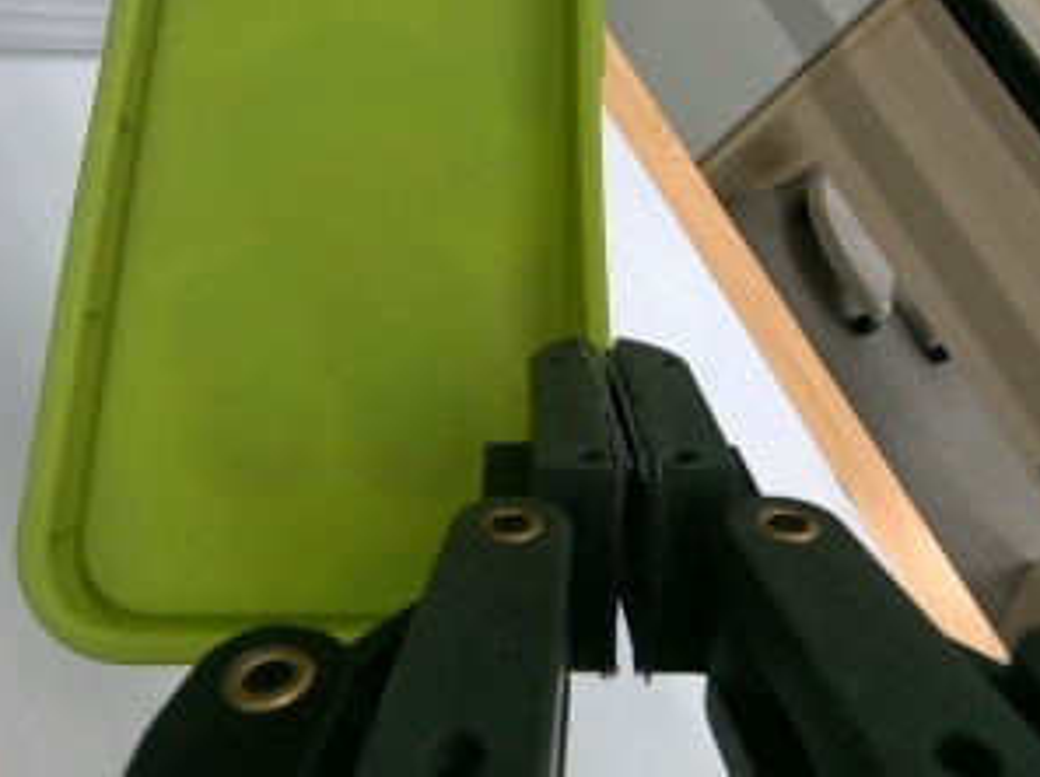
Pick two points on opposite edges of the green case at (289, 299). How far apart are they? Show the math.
Physical size ≈ 7.0 cm
Opposite edges: (61, 299), (604, 299)
Apparent size = 604 - 61 = 543 px
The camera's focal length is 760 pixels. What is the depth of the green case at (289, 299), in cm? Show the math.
Depth = focal length · physical size / apparent size = 760 · 7.0 / 543 = 9.8 cm
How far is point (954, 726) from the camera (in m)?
0.05
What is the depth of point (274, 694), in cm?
5.3
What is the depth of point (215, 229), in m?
0.11
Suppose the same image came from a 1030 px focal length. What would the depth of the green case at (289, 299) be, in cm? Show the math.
Depth = focal length · physical size / apparent size = 1030 · 7.0 / 543 = 13.3 cm
